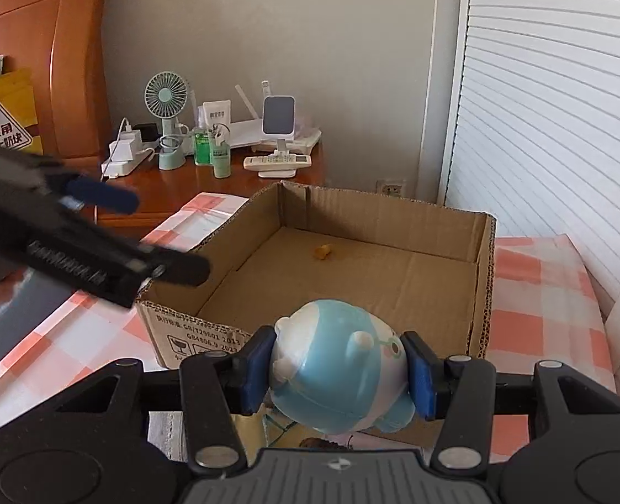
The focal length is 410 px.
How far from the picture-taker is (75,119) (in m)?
0.786

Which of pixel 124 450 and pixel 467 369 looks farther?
pixel 467 369

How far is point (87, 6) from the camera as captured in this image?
701 millimetres

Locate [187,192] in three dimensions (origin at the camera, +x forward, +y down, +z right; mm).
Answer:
(766, -113, -236)

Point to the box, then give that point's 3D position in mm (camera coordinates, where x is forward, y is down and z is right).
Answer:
(354, 273), at (432, 22, 46)

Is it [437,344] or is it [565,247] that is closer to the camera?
[437,344]

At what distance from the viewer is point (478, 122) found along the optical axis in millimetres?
807

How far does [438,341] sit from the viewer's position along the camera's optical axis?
0.338 m

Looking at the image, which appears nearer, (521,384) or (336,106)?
(521,384)

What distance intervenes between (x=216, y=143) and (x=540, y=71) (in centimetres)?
60.3

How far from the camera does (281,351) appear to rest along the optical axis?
114 millimetres

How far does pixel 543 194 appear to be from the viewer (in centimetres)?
56.8

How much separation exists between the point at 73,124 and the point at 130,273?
0.834m

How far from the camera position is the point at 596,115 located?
1.346 feet

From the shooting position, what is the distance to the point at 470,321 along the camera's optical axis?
0.357 metres

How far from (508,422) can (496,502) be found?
0.279 metres

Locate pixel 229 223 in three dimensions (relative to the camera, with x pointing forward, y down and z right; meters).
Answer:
(0.411, -0.028, -0.082)

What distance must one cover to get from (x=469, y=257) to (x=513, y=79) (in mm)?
415
